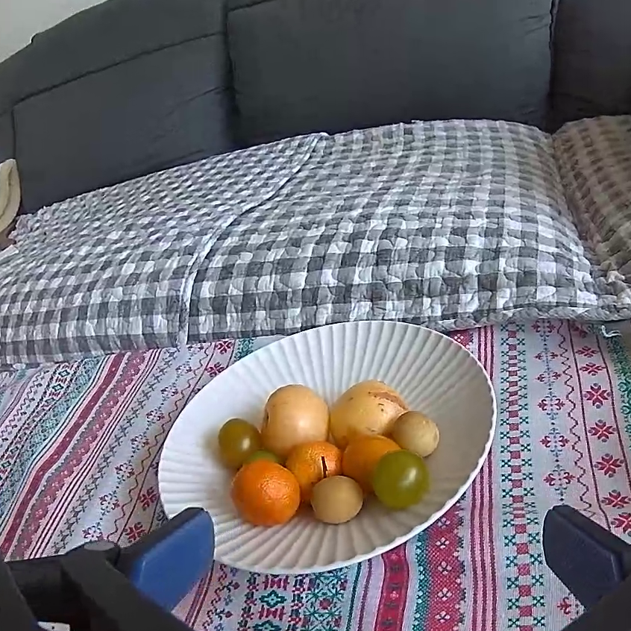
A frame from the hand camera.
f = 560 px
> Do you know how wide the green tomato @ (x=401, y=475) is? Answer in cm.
2.8 centimeters
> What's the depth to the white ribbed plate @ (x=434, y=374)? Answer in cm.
36.4 centimeters
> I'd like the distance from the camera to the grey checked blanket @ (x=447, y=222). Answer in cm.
48.0 centimeters
